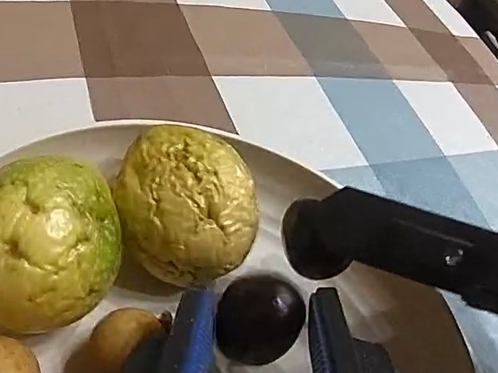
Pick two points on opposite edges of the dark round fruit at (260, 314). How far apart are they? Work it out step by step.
Actual size: about 2.5 cm
Edge pixels: (260, 273), (260, 366)
Size in the image = 366 - 273 = 93 px
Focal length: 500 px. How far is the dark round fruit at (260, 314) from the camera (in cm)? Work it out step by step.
Distance = focal length * actual size / size in the image = 500 * 2.5 / 93 = 13.4 cm
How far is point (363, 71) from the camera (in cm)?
30.8
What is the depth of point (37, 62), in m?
0.210
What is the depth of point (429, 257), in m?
0.113
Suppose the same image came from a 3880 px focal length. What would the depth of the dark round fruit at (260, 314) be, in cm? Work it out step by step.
Distance = focal length * actual size / size in the image = 3880 * 2.5 / 93 = 104.3 cm
